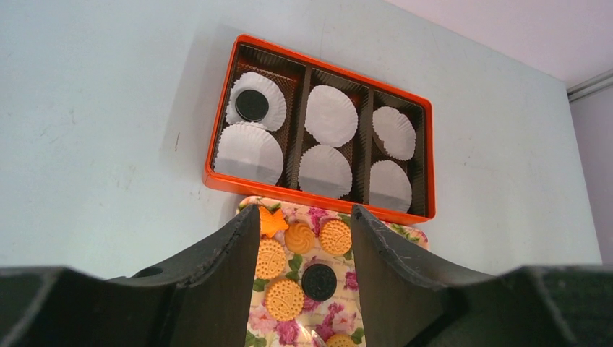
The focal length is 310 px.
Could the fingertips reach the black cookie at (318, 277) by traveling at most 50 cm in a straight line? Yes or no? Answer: Yes.
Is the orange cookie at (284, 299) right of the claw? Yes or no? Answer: No.
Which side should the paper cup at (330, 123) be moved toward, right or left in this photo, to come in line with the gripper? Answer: Left.
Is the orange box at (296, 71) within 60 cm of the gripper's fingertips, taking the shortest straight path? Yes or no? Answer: Yes.
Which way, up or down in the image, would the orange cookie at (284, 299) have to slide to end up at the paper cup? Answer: Up.
